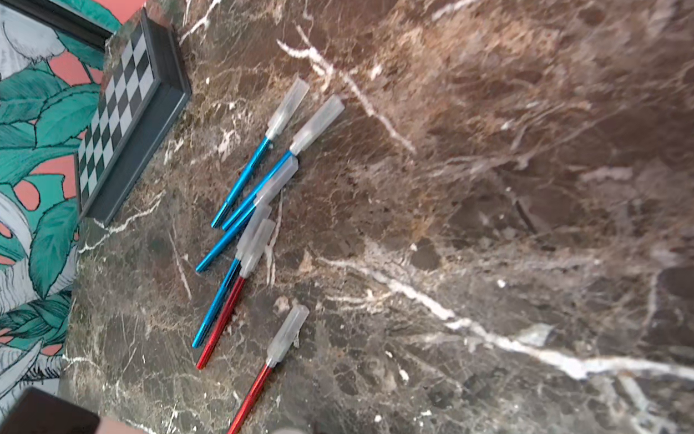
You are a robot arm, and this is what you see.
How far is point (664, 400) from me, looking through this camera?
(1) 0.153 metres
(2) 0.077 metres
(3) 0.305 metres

1

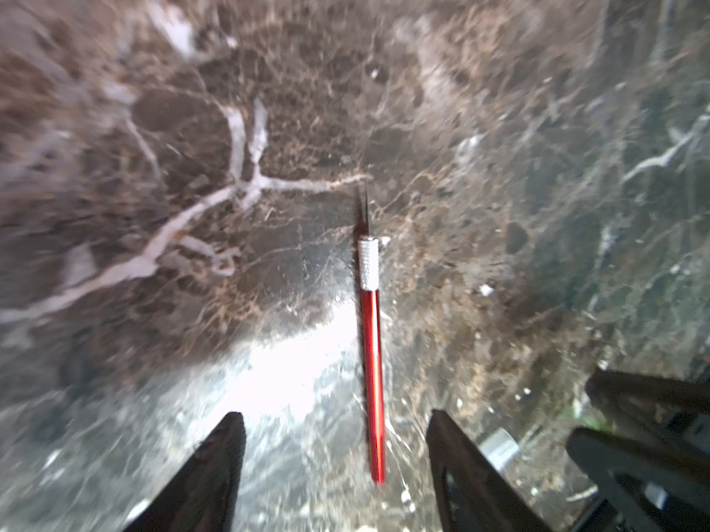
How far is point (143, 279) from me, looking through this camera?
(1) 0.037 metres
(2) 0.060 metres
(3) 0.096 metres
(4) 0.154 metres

3

